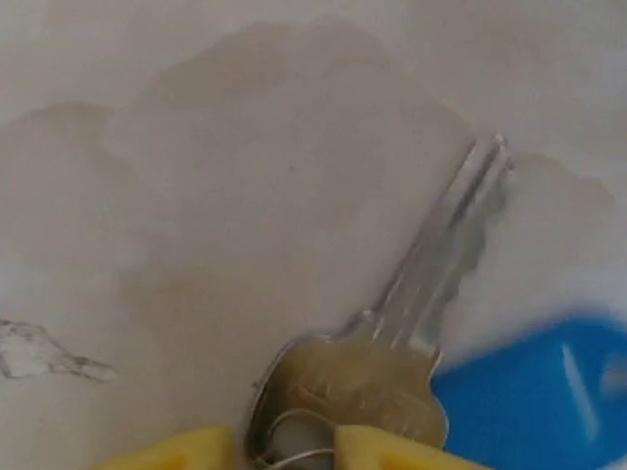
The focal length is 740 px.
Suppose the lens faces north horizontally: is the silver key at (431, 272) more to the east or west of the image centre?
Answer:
east
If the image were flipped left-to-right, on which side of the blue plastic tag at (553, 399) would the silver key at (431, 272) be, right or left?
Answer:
right
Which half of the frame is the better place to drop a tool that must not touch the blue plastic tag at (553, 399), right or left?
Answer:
left
